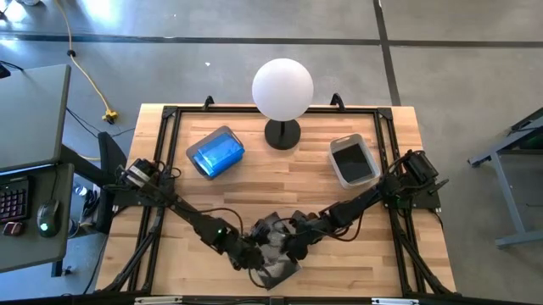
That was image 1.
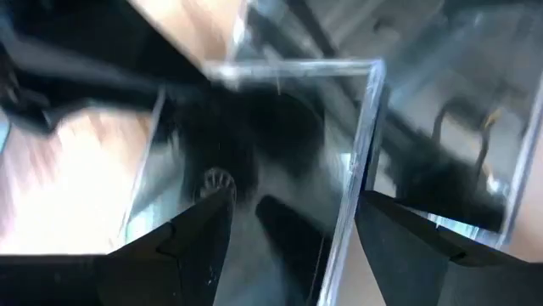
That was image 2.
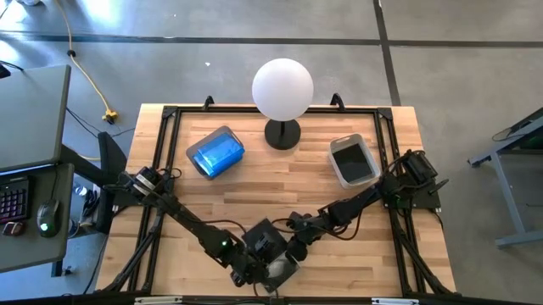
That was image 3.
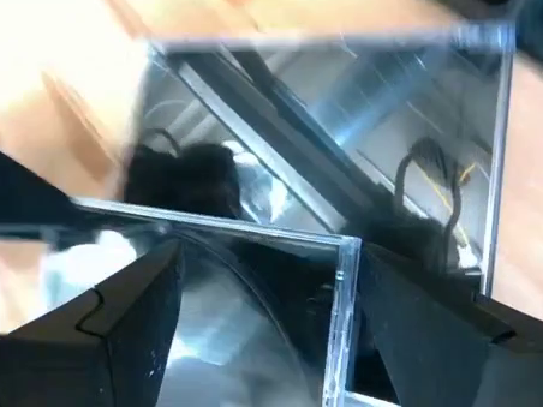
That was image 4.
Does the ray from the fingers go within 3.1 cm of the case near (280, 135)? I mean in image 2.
yes
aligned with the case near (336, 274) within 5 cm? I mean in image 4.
yes
